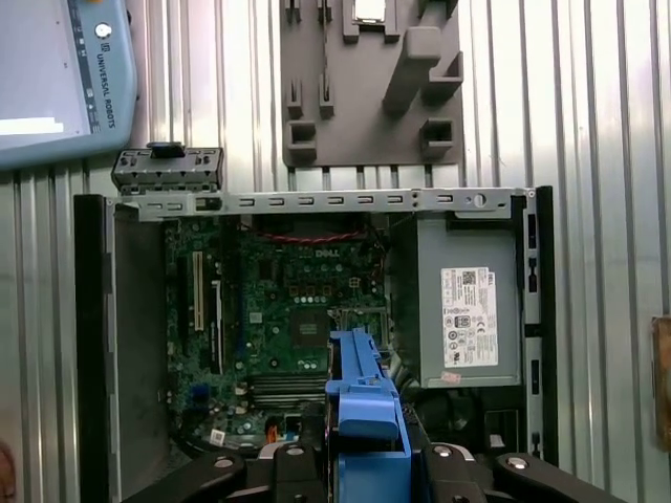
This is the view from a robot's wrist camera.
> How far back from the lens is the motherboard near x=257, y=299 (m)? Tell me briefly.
The motherboard near x=257, y=299 lies at roughly 0.459 metres from the camera.
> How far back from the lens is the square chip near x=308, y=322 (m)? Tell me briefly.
The square chip near x=308, y=322 lies at roughly 0.458 metres from the camera.
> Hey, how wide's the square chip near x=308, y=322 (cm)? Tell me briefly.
To grasp the square chip near x=308, y=322, the gripper must open about 4.2 centimetres.
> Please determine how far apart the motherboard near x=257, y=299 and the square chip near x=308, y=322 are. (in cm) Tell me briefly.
The Euclidean distance from the motherboard near x=257, y=299 to the square chip near x=308, y=322 measures 6.2 centimetres.
